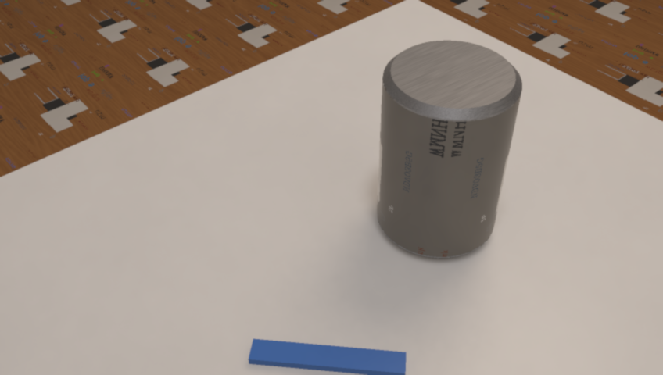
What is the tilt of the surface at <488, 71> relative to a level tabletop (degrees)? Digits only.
0
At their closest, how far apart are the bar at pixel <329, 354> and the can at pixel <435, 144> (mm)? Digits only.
69
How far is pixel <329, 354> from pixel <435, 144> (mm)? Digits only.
122
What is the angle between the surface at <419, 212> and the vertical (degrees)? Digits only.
0
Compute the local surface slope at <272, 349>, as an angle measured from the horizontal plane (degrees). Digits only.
0
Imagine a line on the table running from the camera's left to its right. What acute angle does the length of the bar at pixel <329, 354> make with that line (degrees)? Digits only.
6
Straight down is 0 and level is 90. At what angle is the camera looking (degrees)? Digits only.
48
